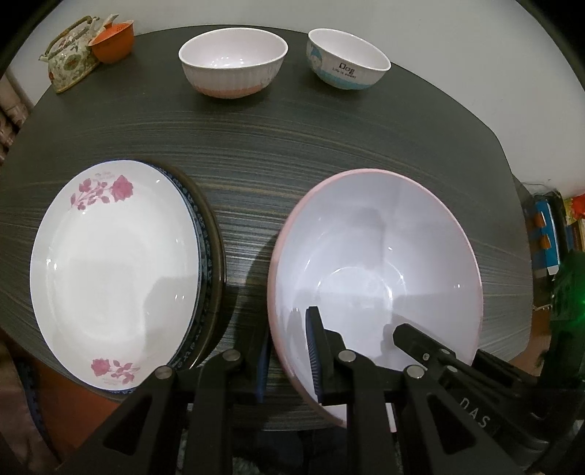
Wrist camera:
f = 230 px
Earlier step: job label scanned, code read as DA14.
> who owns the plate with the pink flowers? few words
Can't tell from the photo.
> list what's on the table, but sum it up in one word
Dishes
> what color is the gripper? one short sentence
The gripper is black.
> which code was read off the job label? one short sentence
The job label code was DA14.
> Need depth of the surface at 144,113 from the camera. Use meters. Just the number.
0.192
